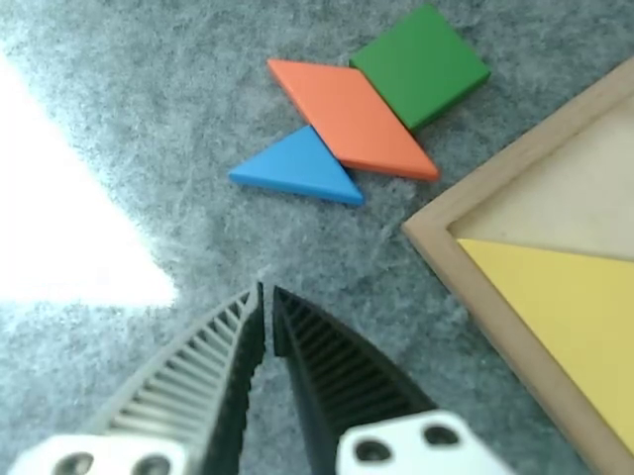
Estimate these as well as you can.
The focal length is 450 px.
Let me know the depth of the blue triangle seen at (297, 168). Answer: 138mm.
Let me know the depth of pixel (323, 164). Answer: 139mm.
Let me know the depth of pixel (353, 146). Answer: 140mm.
